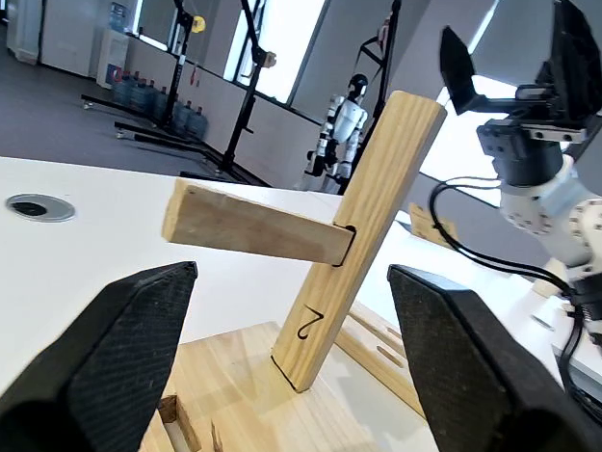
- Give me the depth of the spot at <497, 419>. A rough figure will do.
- 6 centimeters
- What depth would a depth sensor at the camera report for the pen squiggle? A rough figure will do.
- 20 centimeters
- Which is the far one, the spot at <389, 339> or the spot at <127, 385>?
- the spot at <389, 339>
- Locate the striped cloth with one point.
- This photo doesn't show any striped cloth.
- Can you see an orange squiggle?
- no
